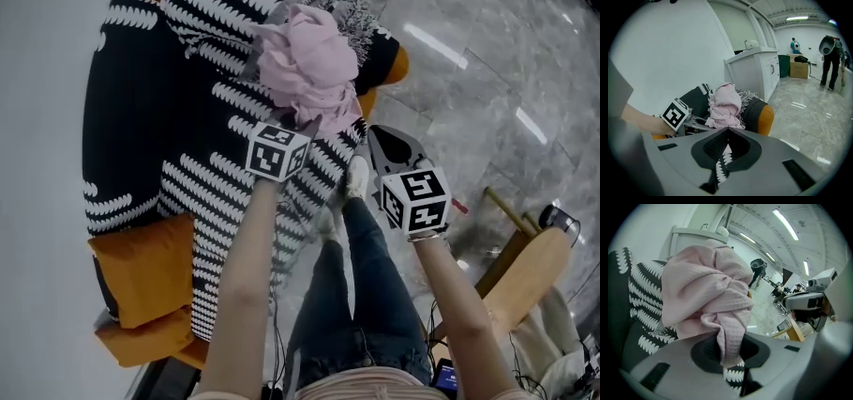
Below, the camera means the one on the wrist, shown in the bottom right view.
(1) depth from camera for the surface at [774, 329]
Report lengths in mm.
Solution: around 1034 millimeters
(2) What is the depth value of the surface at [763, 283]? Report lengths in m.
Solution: around 2.151 meters
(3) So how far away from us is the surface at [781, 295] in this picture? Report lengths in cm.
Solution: around 211.6 centimeters
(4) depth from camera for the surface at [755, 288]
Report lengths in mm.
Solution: around 2460 millimeters
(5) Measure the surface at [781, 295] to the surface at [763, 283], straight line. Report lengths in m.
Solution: around 1.101 meters
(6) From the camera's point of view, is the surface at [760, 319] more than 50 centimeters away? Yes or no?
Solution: yes
